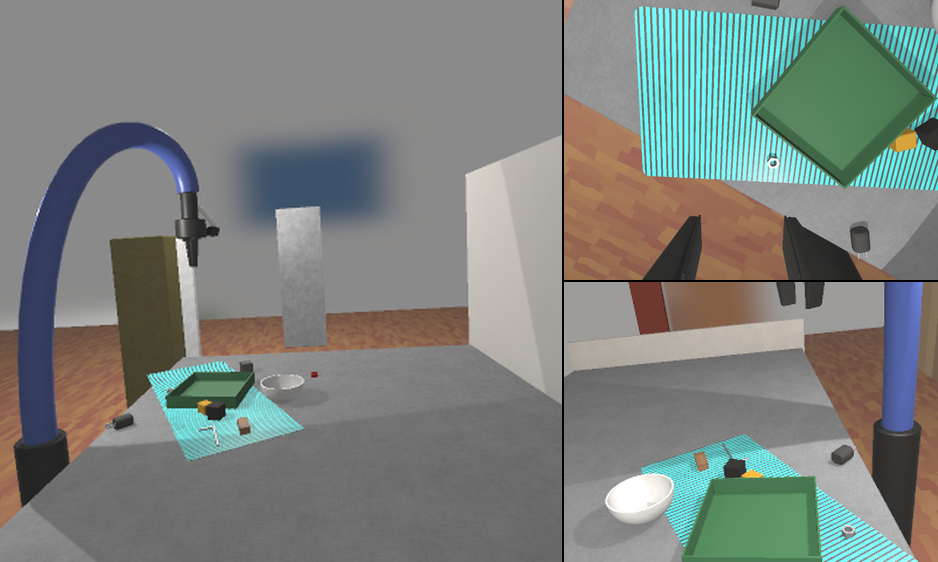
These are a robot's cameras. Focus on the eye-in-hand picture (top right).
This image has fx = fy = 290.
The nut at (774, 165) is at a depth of 0.43 m.
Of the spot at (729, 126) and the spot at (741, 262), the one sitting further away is the spot at (741, 262).
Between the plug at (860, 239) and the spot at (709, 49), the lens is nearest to the spot at (709, 49).
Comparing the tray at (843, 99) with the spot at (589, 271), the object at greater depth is the spot at (589, 271).
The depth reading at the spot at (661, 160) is 0.42 m.
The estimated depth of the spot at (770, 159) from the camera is 0.42 m.
